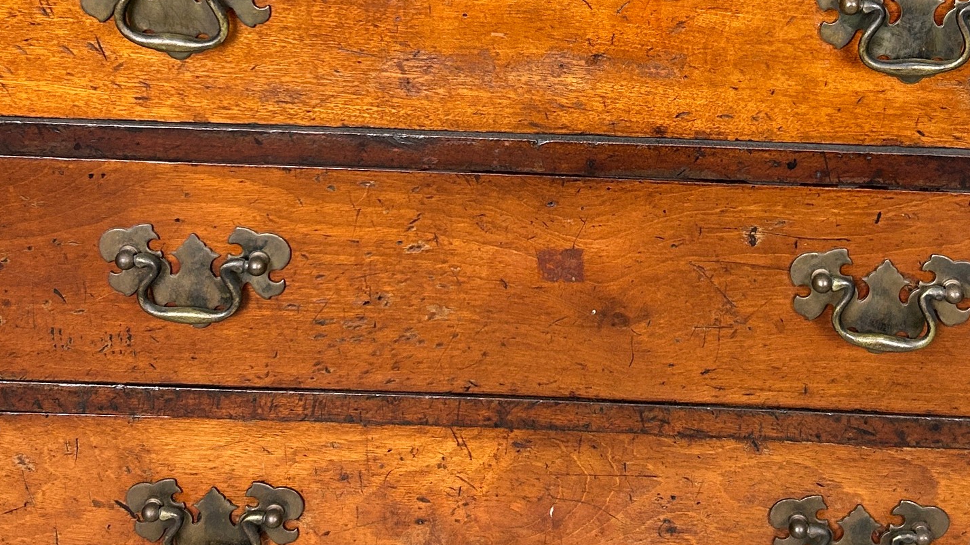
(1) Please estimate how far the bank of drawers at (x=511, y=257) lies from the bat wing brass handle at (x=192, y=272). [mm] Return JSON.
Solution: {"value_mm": 159}
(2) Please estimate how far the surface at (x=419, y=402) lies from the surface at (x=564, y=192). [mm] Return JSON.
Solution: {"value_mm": 141}
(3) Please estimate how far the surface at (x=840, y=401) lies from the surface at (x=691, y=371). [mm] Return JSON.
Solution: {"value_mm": 78}
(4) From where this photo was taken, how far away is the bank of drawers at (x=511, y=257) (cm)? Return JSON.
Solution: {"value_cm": 92.2}
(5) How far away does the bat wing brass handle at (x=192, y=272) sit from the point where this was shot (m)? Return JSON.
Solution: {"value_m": 0.923}
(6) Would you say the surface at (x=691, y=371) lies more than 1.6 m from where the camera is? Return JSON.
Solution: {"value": false}
